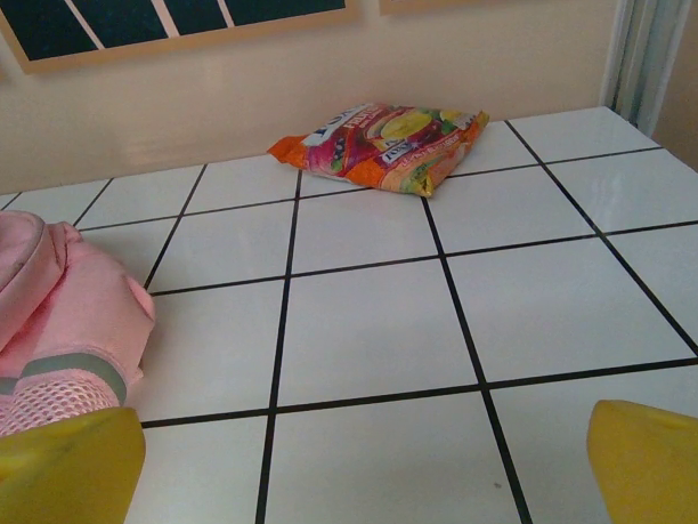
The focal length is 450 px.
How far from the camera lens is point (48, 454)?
71 mm

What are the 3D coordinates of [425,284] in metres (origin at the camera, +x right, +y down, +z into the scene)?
(0.046, 0.014, 0.269)

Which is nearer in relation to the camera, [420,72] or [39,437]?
[39,437]

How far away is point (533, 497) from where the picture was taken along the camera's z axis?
0.549 ft

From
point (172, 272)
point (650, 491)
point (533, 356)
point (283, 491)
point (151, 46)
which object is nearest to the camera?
point (650, 491)

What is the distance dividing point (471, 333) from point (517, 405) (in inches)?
1.82

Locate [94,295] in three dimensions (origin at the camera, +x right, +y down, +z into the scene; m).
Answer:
(-0.128, 0.017, 0.225)

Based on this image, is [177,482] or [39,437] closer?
[39,437]

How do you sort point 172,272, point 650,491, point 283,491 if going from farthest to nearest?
point 172,272
point 283,491
point 650,491

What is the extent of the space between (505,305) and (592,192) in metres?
0.136

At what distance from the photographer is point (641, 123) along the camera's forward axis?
436 mm

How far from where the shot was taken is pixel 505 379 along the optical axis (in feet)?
0.688

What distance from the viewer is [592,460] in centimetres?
9.1

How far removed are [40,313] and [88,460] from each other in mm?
201

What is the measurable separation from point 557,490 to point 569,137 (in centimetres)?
31.6

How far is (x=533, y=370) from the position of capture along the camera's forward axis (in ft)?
0.691

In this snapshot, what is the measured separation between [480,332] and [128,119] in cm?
41.7

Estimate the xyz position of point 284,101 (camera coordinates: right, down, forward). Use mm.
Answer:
(-65, -163, 456)

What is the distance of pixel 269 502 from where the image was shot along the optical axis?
0.180 m

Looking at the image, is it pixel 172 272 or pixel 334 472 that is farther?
pixel 172 272

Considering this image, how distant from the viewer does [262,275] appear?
0.298 metres

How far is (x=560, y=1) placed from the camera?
411 millimetres

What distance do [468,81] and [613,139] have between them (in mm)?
149
